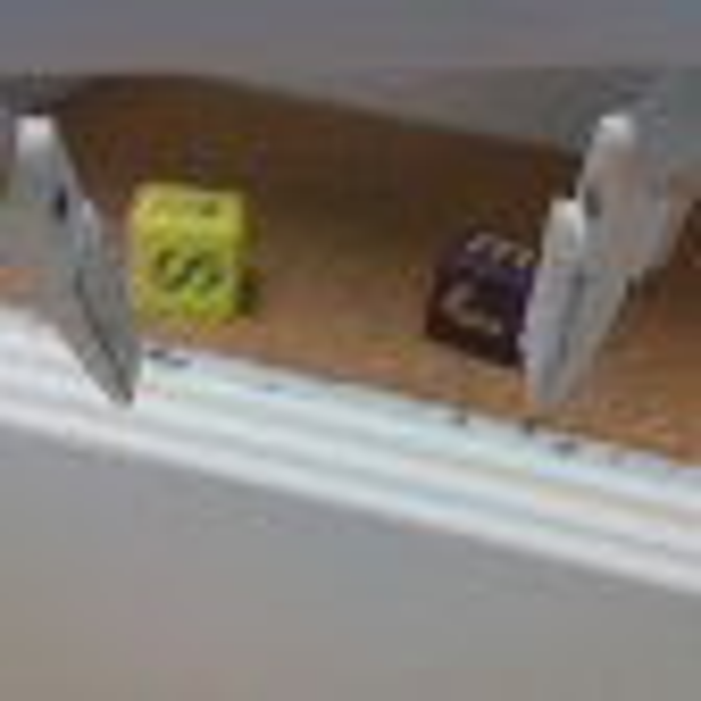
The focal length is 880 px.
Compute the norm of the vector from the purple block at <488, 296> to the white ledge at <296, 438>. Round it. About 4 in.
Estimate the camera's range to the white ledge at <296, 438>. Round it. About 11 in.
How much distance separates the camera from the purple block at <488, 296>? Round it. About 13 in.
Distance from the spot at pixel <630, 396> to the yellow block at <187, 246>? Round it. About 7 in.
